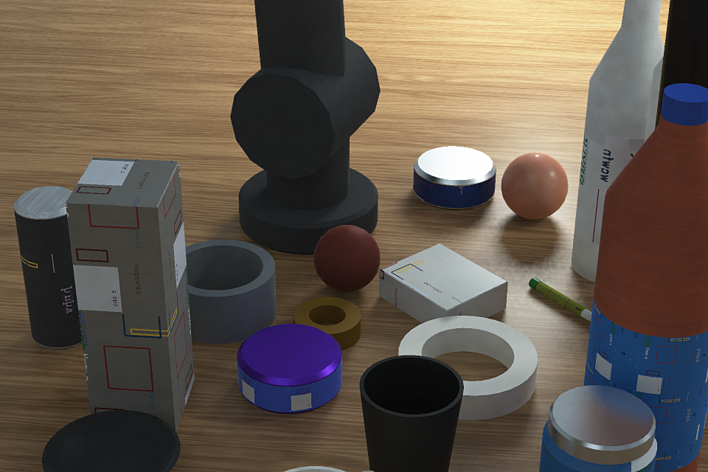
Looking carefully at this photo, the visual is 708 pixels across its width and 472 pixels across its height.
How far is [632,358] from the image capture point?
881mm

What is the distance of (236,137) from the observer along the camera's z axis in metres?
1.232

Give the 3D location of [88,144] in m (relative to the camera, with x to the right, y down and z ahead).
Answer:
(-0.298, -0.103, 1.469)

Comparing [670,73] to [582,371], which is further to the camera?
[582,371]

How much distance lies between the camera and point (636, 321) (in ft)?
2.844

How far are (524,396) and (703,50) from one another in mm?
320

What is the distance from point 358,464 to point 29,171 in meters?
0.598

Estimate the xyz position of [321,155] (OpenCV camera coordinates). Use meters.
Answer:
(-0.030, -0.073, 1.205)

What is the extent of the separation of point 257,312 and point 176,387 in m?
0.138

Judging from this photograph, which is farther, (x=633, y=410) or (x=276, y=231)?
(x=276, y=231)

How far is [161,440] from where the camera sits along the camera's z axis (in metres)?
0.994

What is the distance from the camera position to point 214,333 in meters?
1.124

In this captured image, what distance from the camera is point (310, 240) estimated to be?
4.095 ft

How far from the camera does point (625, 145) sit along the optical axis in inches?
45.00

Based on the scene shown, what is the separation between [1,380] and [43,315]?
63 mm

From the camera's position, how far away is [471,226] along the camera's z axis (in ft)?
4.296

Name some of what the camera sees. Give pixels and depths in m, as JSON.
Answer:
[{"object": "box", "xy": [133, 286], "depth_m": 0.956}, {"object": "jar", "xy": [598, 432], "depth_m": 0.833}]

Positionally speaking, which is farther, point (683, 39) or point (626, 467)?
point (683, 39)
